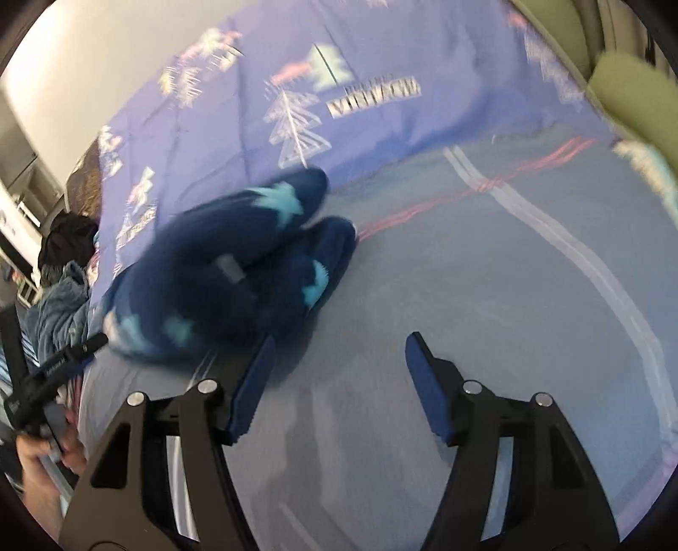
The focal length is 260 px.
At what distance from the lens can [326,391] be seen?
4.84 inches

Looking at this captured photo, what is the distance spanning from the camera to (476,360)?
0.353ft

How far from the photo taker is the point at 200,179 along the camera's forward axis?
0.42m

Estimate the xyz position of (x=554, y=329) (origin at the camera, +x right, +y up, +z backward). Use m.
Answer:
(0.111, -0.031, -0.098)

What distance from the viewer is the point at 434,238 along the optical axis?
0.657ft

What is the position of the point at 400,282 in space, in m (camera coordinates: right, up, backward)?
(0.041, -0.008, -0.173)

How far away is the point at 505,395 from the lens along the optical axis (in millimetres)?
87

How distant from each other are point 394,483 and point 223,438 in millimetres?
68

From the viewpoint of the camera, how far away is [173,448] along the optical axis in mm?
109

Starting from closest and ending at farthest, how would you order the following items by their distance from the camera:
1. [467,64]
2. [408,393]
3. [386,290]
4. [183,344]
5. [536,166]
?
[408,393]
[183,344]
[386,290]
[536,166]
[467,64]

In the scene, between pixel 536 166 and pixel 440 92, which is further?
pixel 440 92

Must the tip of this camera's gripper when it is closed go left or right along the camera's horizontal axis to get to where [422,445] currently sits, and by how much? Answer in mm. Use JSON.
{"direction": "right", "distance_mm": 33}

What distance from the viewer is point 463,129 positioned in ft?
1.08

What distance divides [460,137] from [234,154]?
0.38 metres

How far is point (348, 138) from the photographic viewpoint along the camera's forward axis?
365 millimetres

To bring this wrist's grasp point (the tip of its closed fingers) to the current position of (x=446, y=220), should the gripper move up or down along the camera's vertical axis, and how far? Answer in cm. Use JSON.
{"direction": "up", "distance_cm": 8.0}

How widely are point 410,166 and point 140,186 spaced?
0.71m

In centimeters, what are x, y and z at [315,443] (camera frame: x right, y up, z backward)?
(-1.1, -7.9, -10.0)

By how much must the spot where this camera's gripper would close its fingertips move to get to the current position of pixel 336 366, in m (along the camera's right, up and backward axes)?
(-0.003, -0.016, -0.006)

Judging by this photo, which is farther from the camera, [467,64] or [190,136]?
[190,136]

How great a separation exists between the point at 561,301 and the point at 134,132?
1088mm

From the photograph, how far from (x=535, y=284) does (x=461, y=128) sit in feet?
1.03

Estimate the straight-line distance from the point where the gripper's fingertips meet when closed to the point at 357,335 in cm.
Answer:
2.1

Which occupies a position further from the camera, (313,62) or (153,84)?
(153,84)

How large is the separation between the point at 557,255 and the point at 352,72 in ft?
1.54

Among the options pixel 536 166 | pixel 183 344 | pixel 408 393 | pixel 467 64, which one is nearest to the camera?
pixel 408 393

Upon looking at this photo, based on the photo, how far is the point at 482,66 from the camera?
33.6 centimetres
